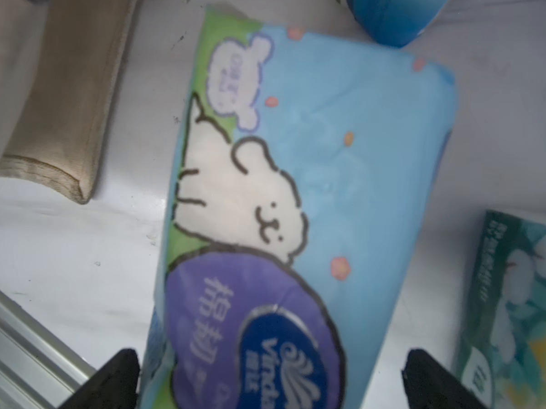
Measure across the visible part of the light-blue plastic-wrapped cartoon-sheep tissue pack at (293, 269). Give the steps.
Real size ≈ 5.2 cm
Opposite edges: (161, 241), (399, 292)
Apparent size = √((399 - 161)² + (292 - 241)²) = 243 px
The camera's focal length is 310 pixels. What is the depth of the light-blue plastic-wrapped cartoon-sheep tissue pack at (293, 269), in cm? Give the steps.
Distance = focal length × real size / apparent size = 310 × 5.2 / 243 = 6.6 cm
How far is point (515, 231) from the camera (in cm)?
12.1
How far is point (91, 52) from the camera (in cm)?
17.2
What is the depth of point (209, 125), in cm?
6.4
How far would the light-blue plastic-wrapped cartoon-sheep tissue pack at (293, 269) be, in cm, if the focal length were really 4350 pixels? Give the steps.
Distance = focal length × real size / apparent size = 4350 × 5.2 / 243 = 93.1 cm
